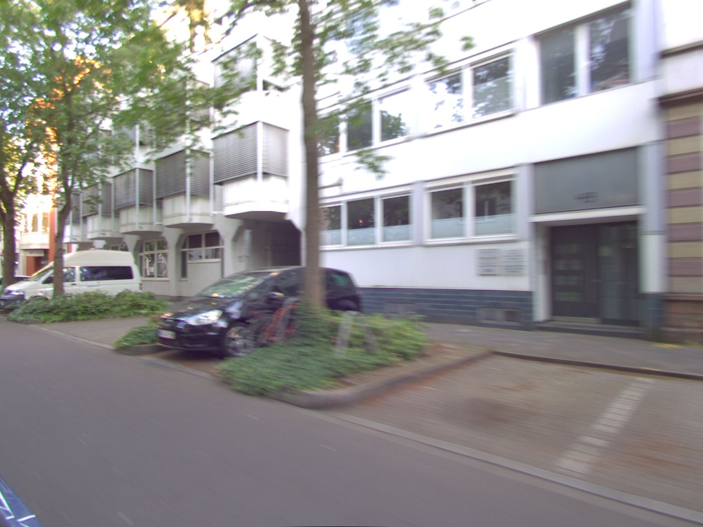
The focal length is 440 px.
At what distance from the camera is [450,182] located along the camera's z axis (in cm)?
1128

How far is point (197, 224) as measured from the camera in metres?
17.9

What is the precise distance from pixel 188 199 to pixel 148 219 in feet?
15.7

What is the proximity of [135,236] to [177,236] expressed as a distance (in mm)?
4456

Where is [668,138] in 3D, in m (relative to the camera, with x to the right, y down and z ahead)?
(5.85, -2.25, 8.29)

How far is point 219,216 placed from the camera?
59.4 ft

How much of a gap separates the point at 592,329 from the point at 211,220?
14.5 meters

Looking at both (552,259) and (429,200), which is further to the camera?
(429,200)

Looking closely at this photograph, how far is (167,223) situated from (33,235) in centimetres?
2317

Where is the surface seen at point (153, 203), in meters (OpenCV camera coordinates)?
(-8.81, -2.59, 19.17)

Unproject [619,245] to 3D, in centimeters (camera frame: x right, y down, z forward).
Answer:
(587, -38, 979)

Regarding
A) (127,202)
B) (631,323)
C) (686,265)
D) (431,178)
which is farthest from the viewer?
(127,202)

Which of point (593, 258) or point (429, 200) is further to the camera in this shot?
point (429, 200)

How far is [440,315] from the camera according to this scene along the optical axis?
449 inches

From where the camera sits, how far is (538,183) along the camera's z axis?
9909 mm

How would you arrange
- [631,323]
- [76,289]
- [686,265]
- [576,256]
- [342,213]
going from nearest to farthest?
[686,265] → [631,323] → [576,256] → [342,213] → [76,289]

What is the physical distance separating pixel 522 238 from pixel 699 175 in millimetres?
3264

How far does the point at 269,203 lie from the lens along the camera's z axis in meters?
14.8

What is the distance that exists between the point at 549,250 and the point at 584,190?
1.83m

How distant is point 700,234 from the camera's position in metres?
7.96

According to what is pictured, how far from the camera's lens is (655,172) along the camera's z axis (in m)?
8.46

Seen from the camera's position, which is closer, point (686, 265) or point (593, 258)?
point (686, 265)

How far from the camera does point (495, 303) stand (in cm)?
1049
